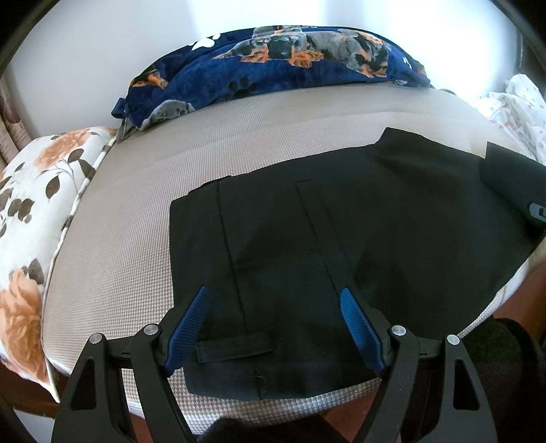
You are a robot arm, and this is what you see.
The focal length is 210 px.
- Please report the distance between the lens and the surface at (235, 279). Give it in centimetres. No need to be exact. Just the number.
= 13
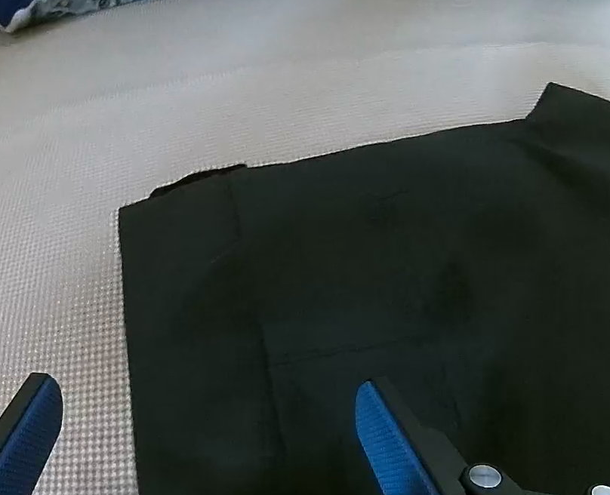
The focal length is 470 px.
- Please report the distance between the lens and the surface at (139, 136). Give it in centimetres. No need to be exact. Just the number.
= 26
